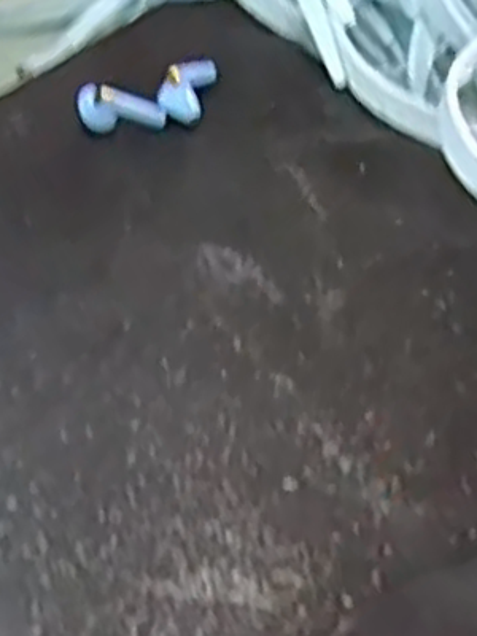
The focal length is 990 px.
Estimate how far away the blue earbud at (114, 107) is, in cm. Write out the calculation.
Endpoints: (77, 112), (165, 112)
True span ≈ 3.3 cm
Span in pixels = 165 − 77 = 88 px
Depth = focal length × true span ÷ span in pixels = 990 × 3.3 ÷ 88 = 37.1 cm
